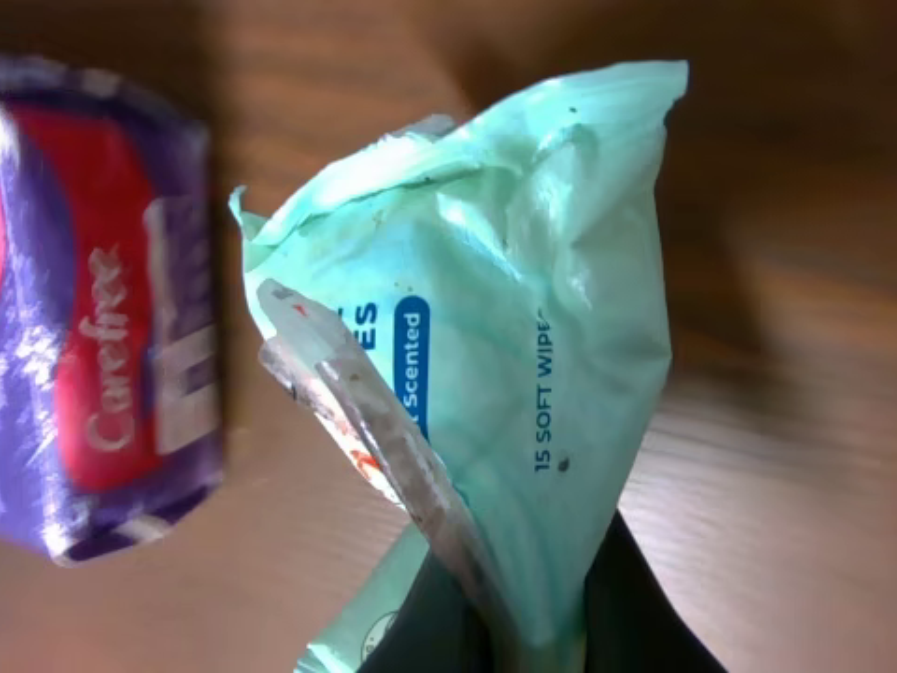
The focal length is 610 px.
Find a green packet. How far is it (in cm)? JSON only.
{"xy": [469, 236], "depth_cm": 8.7}
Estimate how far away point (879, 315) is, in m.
0.123
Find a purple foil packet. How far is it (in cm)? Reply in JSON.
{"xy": [75, 442], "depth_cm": 14.8}
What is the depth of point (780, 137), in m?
0.121
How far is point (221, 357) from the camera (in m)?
0.189
